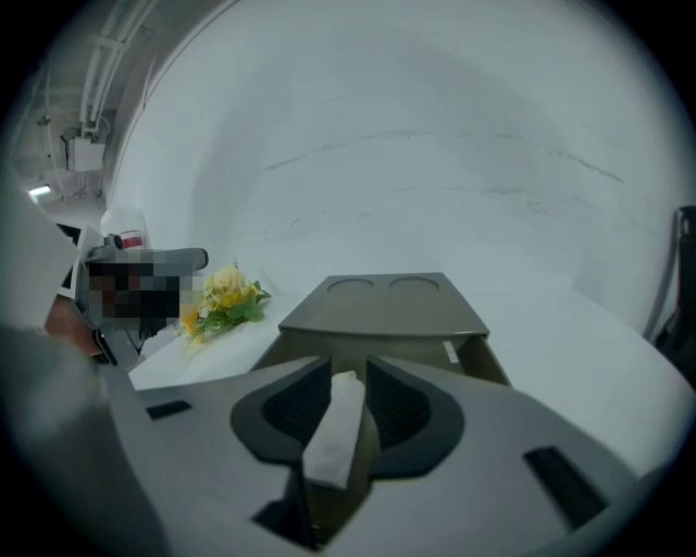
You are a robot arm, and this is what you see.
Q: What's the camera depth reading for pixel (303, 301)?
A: 9 inches.
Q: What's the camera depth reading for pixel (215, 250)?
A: 15 inches.
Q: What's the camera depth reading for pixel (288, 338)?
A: 7 inches.
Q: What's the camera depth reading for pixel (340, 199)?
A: 11 inches.
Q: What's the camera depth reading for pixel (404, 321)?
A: 7 inches.
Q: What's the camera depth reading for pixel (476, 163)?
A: 8 inches.
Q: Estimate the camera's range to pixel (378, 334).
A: 6 inches.
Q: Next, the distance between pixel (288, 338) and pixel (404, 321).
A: 5 inches.
